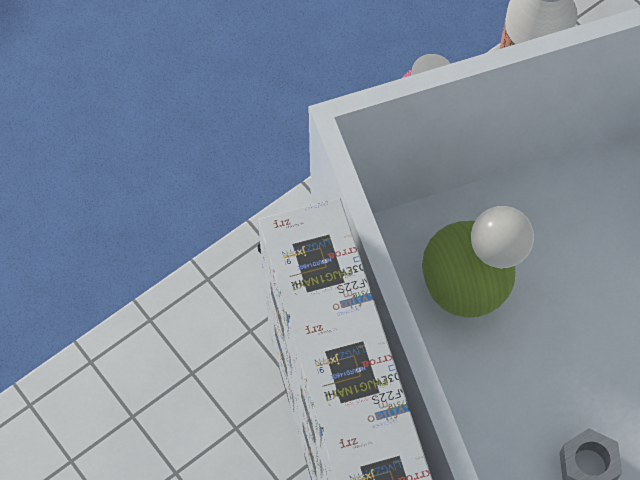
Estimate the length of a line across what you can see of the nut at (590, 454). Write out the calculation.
Physical size ~ 4.1 cm
Opposite edges: (560, 454), (619, 454)
Size in pixels = 619 - 560 = 59 px
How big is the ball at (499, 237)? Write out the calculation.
Physical size ~ 4.2 cm
Opposite edges: (471, 237), (533, 237)
Size in pixels = 533 - 471 = 62 px
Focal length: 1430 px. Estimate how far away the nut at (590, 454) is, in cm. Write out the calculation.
Distance = focal length * physical size / size in pixels = 1430 * 4.1 / 59 = 99.4 cm
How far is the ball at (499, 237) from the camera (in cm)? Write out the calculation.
Distance = focal length * physical size / size in pixels = 1430 * 4.2 / 62 = 96.9 cm
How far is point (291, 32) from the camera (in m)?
2.193
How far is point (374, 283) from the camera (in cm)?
90.9
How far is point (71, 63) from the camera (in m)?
2.172
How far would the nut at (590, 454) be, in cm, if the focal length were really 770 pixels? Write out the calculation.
Distance = focal length * physical size / size in pixels = 770 * 4.1 / 59 = 53.5 cm
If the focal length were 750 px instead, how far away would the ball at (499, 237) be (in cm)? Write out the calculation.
Distance = focal length * physical size / size in pixels = 750 * 4.2 / 62 = 50.8 cm
